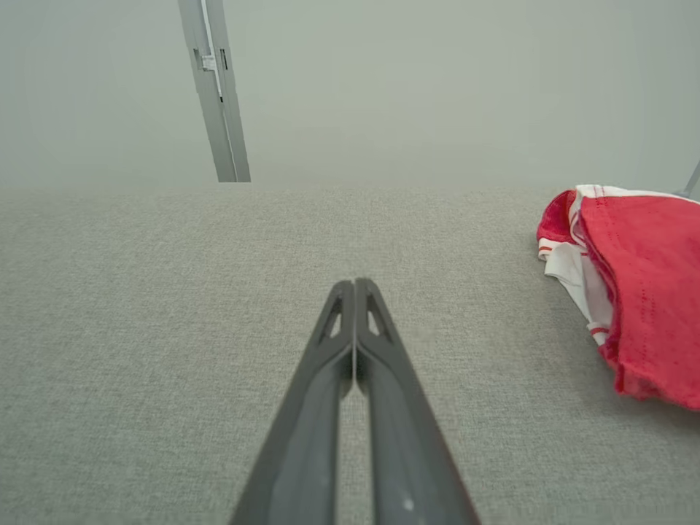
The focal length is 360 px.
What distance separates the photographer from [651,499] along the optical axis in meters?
0.168

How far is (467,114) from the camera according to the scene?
703mm

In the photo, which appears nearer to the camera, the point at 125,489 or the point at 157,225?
the point at 125,489

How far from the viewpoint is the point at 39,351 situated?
0.745 ft

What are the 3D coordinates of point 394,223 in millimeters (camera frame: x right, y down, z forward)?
(45, -39, 363)

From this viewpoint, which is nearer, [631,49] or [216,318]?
[216,318]

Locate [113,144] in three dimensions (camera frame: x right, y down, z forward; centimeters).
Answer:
(-51.2, -25.5, 75.8)

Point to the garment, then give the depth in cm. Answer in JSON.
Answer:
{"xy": [692, 306], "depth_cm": 19.2}

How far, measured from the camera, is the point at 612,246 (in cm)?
22.0

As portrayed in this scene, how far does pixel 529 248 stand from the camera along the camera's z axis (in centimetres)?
32.9

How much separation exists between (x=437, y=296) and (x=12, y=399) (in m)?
0.279

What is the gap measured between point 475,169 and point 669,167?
1.324ft

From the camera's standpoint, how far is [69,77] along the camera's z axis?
681 millimetres

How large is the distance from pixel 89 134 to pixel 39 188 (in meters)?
0.366

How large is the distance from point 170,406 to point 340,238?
19.4cm

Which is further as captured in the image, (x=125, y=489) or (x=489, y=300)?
(x=489, y=300)

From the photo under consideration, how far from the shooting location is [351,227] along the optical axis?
1.159 ft

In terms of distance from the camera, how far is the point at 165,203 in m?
0.405
